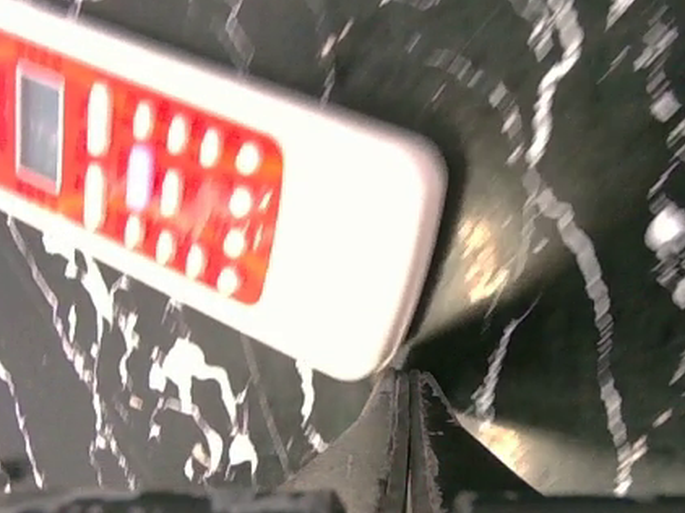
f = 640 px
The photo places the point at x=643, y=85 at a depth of 111 mm.
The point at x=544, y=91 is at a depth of 121 mm.
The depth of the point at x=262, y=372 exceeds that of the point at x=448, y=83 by 45 mm.
